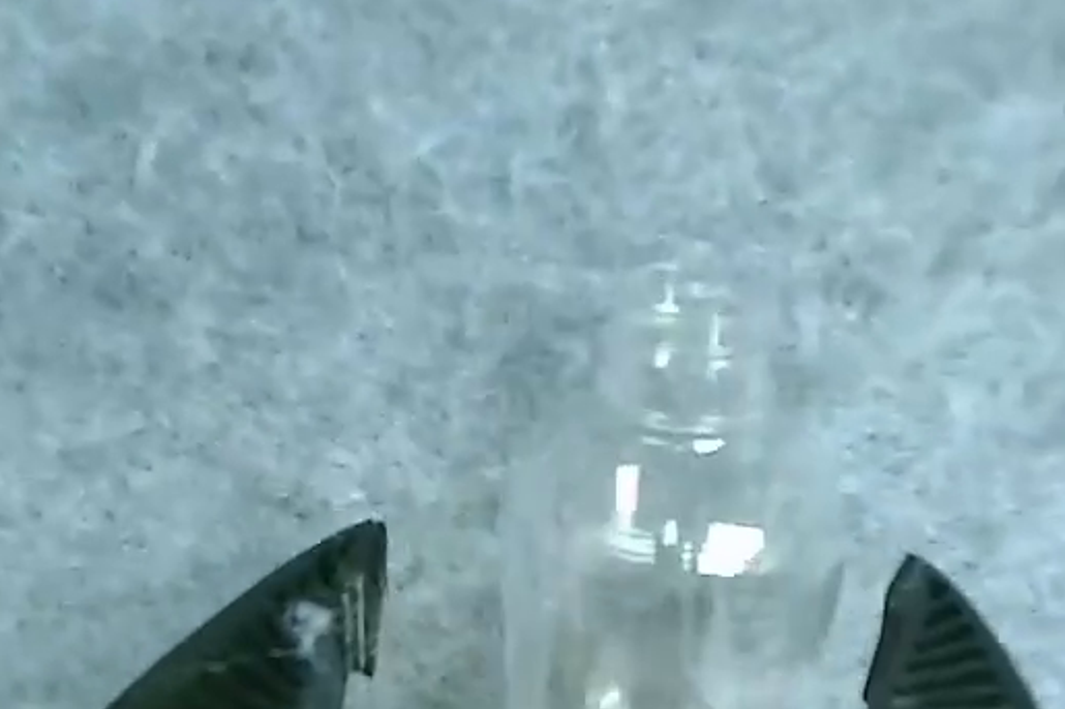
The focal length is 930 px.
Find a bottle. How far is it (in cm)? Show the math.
Location: (666, 617)
Edge pixels: (505, 569), (838, 569)
Apparent span = 838 - 505 = 333 px
Real span ≈ 4.9 cm
Depth = focal length * real span / apparent span = 930 * 4.9 / 333 = 13.7 cm
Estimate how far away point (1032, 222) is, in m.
0.115
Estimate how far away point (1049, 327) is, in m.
0.121
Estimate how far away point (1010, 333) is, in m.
0.122
